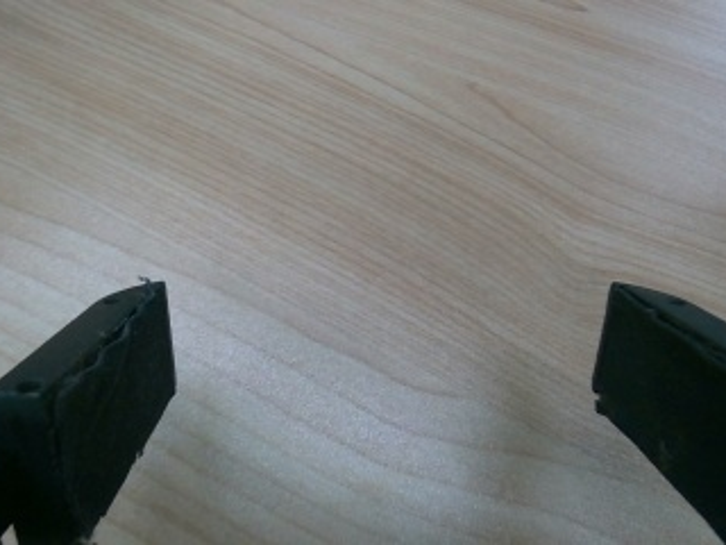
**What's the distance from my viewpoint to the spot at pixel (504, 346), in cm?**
12.4 cm or so.

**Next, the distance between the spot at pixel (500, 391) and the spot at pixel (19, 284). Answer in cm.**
12.1 cm or so.

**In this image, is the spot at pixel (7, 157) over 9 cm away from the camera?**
Yes

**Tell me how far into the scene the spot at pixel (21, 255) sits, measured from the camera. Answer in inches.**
The camera is 4.8 in from the spot at pixel (21, 255).

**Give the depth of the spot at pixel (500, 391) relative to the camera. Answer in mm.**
About 119 mm.

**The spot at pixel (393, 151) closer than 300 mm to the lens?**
Yes

